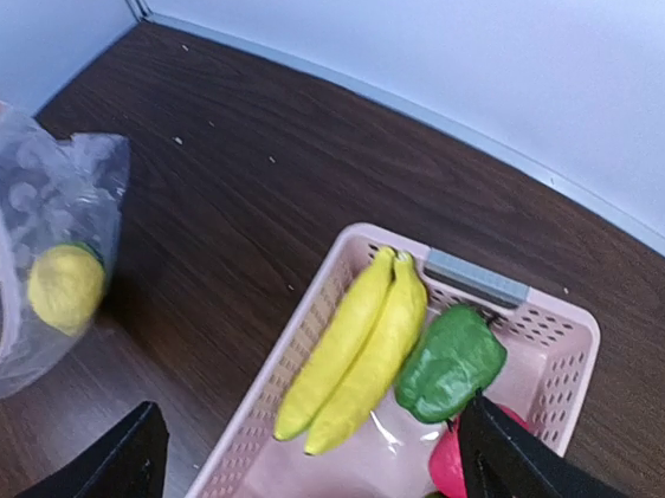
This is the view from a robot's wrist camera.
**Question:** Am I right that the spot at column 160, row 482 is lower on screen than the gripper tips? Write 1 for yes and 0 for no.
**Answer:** 1

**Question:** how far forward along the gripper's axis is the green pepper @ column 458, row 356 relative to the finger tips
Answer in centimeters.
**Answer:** 13cm

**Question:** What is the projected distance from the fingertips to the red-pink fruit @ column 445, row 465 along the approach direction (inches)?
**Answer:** 3in

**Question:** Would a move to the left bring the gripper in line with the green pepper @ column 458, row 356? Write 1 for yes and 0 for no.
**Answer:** 0

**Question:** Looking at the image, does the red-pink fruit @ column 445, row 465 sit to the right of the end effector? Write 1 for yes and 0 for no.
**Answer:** 1

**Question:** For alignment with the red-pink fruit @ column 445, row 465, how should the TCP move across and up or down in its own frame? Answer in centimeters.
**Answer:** right: 9cm, then down: 16cm

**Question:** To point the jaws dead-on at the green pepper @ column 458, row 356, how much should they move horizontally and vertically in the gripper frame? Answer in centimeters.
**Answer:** right: 10cm, then down: 11cm

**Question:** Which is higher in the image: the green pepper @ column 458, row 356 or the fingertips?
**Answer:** the green pepper @ column 458, row 356

